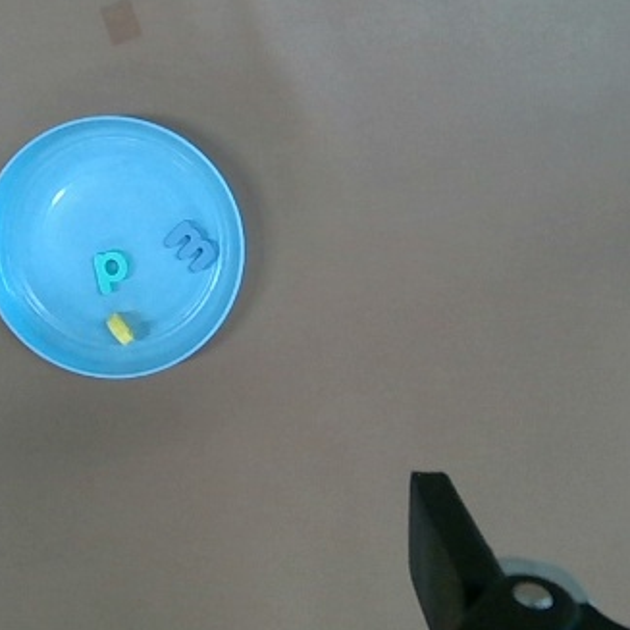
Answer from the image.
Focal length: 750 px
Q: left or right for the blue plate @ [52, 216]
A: left
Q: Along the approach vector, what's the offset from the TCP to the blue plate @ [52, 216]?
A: 16 inches
